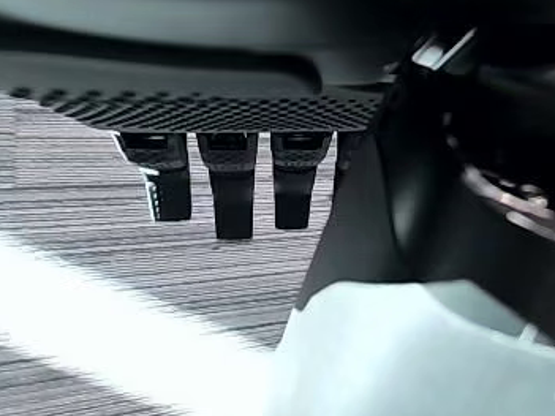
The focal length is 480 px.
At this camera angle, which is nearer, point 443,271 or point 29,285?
point 443,271

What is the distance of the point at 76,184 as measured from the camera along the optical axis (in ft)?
1.948

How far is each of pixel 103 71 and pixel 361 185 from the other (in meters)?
0.039

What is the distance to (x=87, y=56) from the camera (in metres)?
0.060

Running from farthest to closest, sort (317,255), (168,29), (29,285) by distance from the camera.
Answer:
1. (29,285)
2. (317,255)
3. (168,29)

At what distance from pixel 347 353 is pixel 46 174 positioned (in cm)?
59.3

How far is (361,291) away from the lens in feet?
0.224

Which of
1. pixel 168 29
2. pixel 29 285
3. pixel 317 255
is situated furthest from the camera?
pixel 29 285

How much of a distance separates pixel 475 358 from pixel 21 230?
0.599m

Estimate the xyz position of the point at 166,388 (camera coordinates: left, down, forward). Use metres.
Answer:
(0.131, 0.212, 0.583)

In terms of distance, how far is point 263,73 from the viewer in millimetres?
63

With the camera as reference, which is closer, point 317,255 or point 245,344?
point 317,255

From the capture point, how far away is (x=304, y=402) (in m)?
0.079

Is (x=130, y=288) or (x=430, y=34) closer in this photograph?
(x=430, y=34)

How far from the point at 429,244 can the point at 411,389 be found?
0.020 meters

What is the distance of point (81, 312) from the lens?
1.861 ft

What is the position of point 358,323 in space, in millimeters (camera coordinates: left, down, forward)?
(-11, 16, 68)

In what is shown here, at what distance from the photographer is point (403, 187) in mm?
62

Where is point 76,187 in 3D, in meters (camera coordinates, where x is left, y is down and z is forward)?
(0.247, -0.026, 0.593)

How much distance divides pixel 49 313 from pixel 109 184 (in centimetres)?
16.5

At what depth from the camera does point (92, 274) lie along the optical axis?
22.77 inches

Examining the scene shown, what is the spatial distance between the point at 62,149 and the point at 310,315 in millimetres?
591

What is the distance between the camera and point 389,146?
6.5 centimetres
